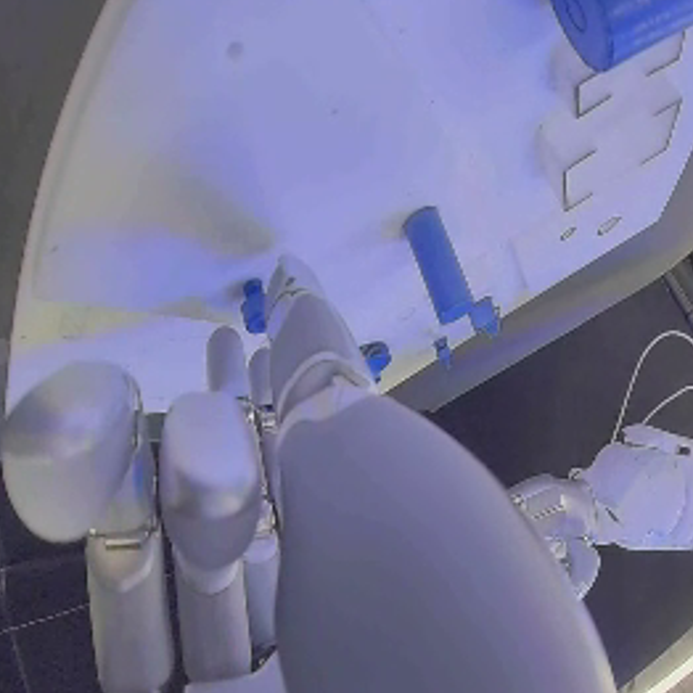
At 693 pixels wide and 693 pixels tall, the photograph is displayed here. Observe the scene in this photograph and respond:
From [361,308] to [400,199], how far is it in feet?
0.272

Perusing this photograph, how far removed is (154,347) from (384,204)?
129 mm

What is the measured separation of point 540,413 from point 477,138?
69.6 cm

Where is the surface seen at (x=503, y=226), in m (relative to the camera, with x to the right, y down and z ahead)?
(0.095, -0.062, 0.206)

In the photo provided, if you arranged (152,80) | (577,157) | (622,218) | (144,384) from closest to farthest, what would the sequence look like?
(152,80), (577,157), (144,384), (622,218)

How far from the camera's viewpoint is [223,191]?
11.5 centimetres

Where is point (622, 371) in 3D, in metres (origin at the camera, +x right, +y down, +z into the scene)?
(0.584, 0.020, 0.623)

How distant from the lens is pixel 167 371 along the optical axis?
20.1 centimetres

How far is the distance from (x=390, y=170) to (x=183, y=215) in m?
0.079

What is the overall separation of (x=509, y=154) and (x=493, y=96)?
0.122 feet

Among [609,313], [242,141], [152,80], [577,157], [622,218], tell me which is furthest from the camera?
[609,313]

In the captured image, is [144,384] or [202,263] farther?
[144,384]

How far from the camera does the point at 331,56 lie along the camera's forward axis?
9.2 cm

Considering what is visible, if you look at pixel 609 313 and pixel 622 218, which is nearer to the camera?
pixel 622 218

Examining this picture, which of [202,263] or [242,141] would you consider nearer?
[242,141]

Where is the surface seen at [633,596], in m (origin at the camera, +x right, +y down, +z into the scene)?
(0.882, 0.575, 0.751)

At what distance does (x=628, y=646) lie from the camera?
73.6cm

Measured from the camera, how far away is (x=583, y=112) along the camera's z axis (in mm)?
118

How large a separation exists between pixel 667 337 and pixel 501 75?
78.6cm

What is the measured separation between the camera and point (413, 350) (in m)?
0.354

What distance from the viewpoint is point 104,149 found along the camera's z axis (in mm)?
82

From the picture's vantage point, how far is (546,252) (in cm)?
24.9

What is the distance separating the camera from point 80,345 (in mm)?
146
